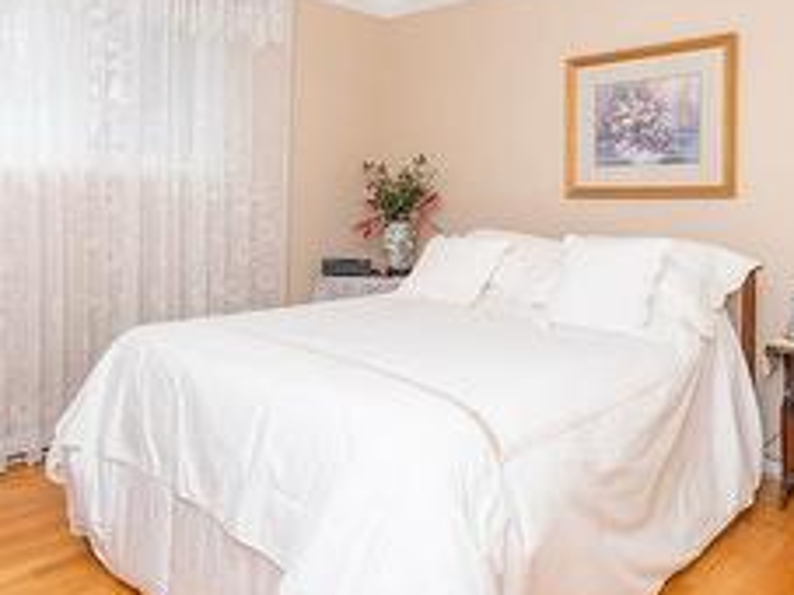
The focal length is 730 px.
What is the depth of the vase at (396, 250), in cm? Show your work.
Endpoints: (399, 220), (397, 274)
Physical size ≈ 30.6 cm
Apparent size = √((399 − 397)² + (274 − 220)²) = 54 px
Depth = focal length × physical size / apparent size = 730 × 30.6 / 54 = 413.7 cm
